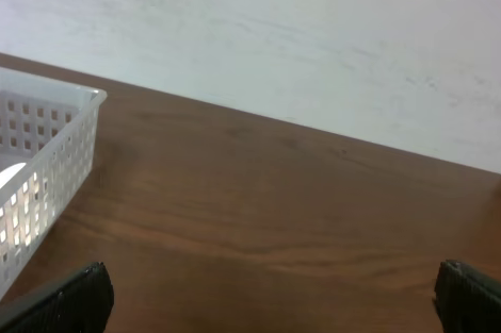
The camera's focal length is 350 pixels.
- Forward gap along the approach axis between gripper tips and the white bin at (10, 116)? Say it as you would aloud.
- Ten inches
